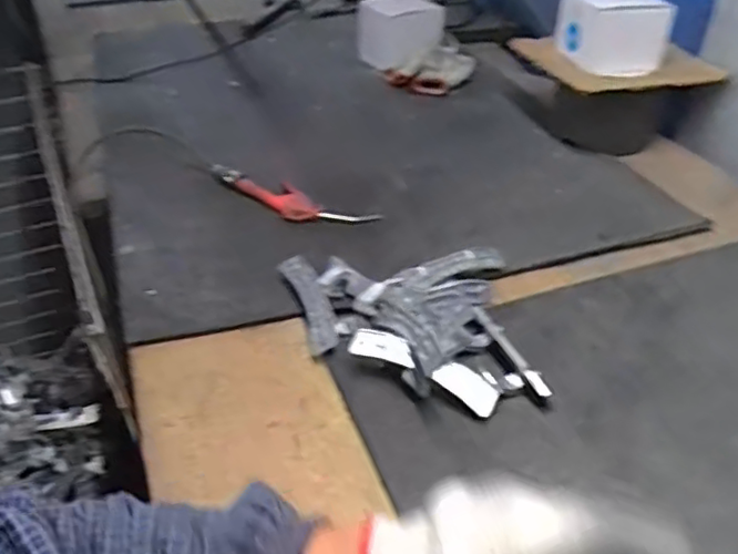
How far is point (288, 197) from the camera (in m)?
1.05
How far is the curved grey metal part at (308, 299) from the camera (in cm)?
84.7
